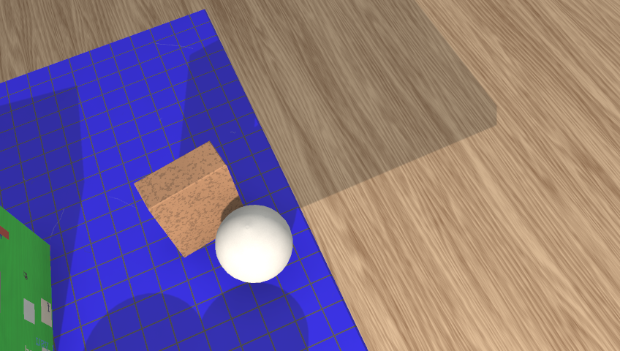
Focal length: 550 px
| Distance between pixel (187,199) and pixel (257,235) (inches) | 2.5 in |
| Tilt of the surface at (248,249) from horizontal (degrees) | 33° |
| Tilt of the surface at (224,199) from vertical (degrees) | 0° |
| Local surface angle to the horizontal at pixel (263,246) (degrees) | 36° |
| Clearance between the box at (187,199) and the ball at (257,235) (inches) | 0.3 in |
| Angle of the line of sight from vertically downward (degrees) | 30° |
